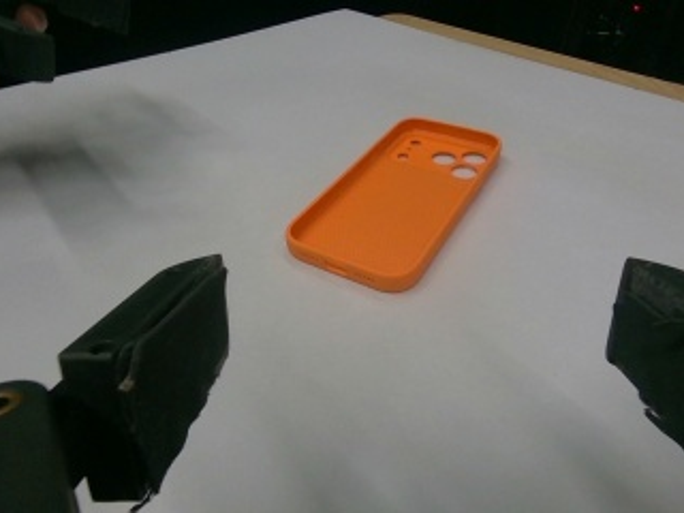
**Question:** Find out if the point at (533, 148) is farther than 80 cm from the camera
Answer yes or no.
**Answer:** no

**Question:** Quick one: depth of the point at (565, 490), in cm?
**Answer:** 14.8 cm

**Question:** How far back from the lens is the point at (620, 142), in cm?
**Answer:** 31.5 cm

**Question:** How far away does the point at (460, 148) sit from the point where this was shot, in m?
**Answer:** 0.313 m

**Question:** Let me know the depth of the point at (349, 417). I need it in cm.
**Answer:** 17.4 cm

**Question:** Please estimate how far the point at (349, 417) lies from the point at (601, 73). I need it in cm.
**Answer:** 47.0 cm

